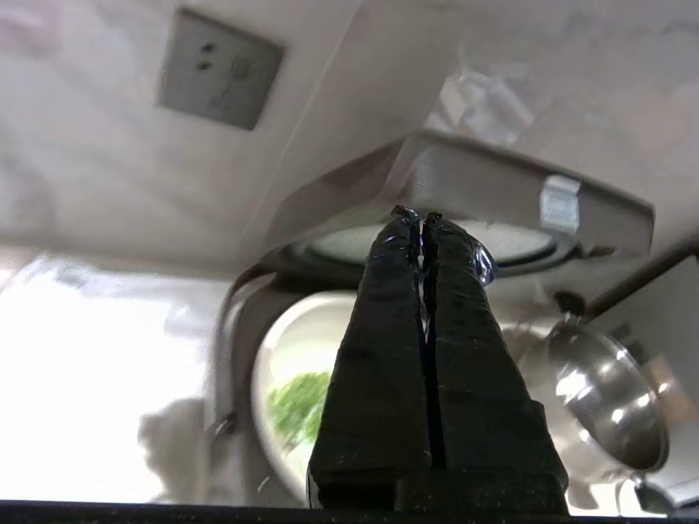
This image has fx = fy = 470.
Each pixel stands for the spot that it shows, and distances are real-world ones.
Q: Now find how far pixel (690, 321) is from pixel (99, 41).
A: 35.0 in
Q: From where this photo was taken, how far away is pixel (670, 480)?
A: 28.9 in
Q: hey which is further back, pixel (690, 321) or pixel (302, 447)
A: Pixel (690, 321)
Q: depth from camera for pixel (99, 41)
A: 15.7 in
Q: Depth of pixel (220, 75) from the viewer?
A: 17.3 in
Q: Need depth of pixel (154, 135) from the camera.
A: 18.7 in
